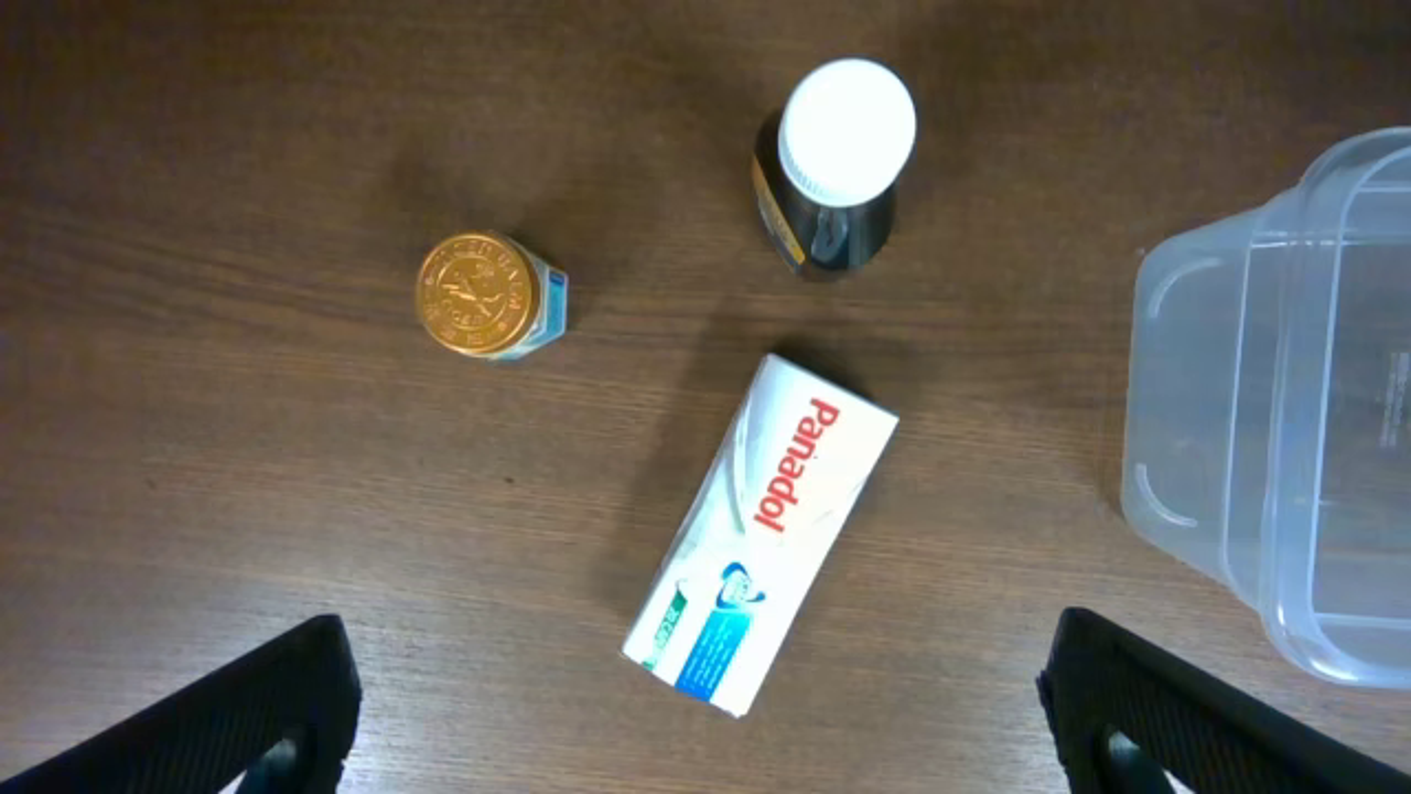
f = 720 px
- How wide is the white toothpaste box at pixel (805, 440), so I know how far to open the claw in millimeters? Reply in plain English.
- Around 49 mm across.
- Is the white cap at pixel (849, 111) or the small gold-lidded jar at pixel (492, 294) the nearer one? Reply in plain English.
- The white cap sits closer.
- please estimate depth for the white toothpaste box at pixel (805, 440)
[millimeters] Reply in plain English.
- Its depth is about 246 mm.
- How much does the white toothpaste box at pixel (805, 440) measure along its longest side in millimeters? Reply in plain English.
- I'd say 118 mm.
- how far apart the white toothpaste box at pixel (805, 440) and the small gold-lidded jar at pixel (492, 294)
[millimeters] Reply in plain English.
- It comes to 114 mm.
